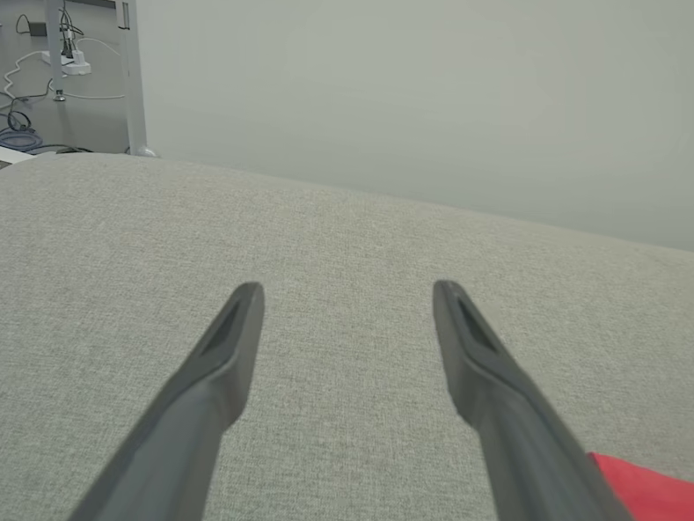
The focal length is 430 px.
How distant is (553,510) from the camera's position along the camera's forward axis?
0.057m

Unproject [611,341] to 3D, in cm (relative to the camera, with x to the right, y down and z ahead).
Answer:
(20.1, 6.1, 32.9)

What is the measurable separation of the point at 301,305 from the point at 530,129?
52.2 cm

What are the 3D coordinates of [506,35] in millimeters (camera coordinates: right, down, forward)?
(211, -300, 577)

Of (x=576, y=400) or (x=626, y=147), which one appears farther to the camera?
(x=626, y=147)

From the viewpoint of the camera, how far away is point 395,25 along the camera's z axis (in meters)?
0.578

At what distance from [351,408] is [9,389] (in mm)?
183

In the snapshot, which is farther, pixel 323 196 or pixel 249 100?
pixel 249 100

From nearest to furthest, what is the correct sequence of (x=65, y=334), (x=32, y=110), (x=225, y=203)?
1. (x=65, y=334)
2. (x=225, y=203)
3. (x=32, y=110)

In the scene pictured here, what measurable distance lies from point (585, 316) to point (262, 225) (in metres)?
0.276

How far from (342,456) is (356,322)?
3.73 inches

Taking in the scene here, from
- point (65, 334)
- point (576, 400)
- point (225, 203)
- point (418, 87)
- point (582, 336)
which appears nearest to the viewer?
point (65, 334)

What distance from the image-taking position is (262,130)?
679mm

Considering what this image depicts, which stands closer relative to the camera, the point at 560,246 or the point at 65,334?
the point at 65,334

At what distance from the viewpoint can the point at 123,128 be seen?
4.428ft

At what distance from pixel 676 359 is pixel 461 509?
231 mm

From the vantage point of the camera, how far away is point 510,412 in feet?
0.234

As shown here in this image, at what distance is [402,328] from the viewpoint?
11.72 inches

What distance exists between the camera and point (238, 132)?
0.683 metres

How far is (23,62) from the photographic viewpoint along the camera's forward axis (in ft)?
5.549

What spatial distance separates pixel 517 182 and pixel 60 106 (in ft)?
4.909

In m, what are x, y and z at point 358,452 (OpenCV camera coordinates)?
(0.006, 0.101, 0.223)

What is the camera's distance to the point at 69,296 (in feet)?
0.884
